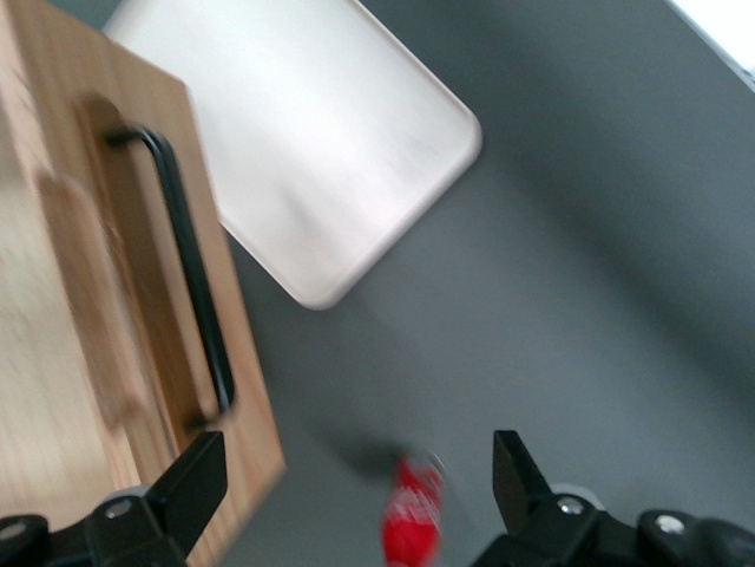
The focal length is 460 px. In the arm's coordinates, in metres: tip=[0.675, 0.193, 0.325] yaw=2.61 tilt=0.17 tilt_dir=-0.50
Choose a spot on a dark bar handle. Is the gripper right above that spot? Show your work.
Dark bar handle: pixel (166, 164)
Where the gripper would land: (428, 291)
Gap right in the picture ≈ -0.114 m
Gap up in the picture ≈ 0.105 m
Picture right, in the arm's axes = (cos(yaw), sin(yaw)) = (cos(2.61), sin(2.61)) = (-0.862, 0.507)
Picture up, in the arm's axes = (-sin(yaw), cos(yaw)) = (-0.507, -0.862)
Move = gap right × picture right + gap up × picture up = -0.114 × (-0.862, 0.507) + 0.105 × (-0.507, -0.862) = (0.045, -0.148) m
Goal = tip + move = (0.675, 0.193) + (0.045, -0.148) = (0.720, 0.045) m
Distance to move = √(0.045² + (-0.148)²) = 0.155 m
Lined up (within 0.02 m)? 0.155 ≥ 0.02, so no
